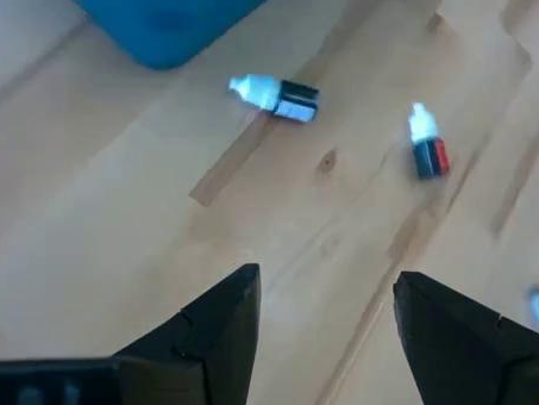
how should the end effector move to reach the bottle near (286, 98), relative to itself
Use mm. No need to be exact. Leave out the unit. Positive means right and up and forward.
=> (-16, 44, 118)
